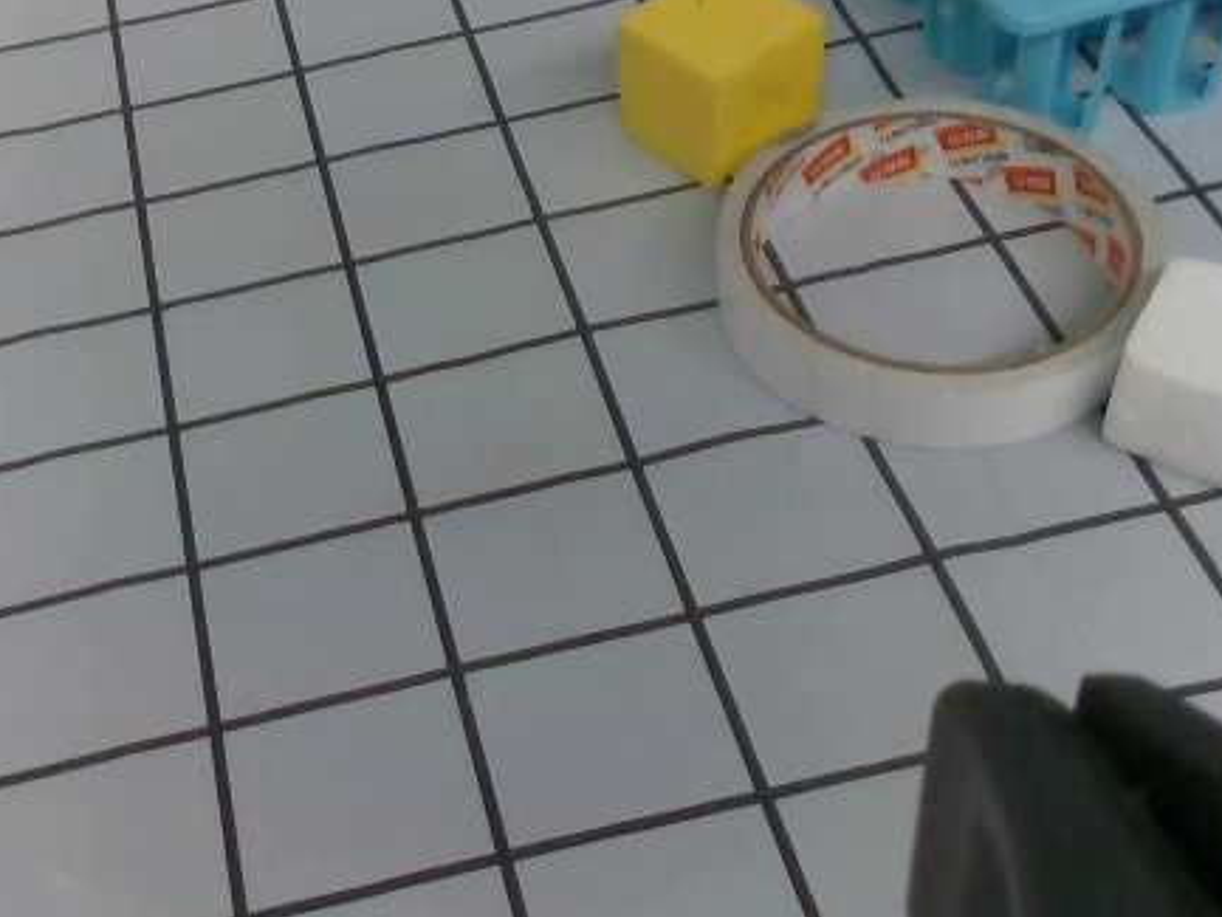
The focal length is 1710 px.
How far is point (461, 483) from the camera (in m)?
0.387
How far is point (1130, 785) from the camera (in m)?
0.096
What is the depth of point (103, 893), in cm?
32.8
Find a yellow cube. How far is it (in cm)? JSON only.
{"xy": [718, 57], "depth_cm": 41.9}
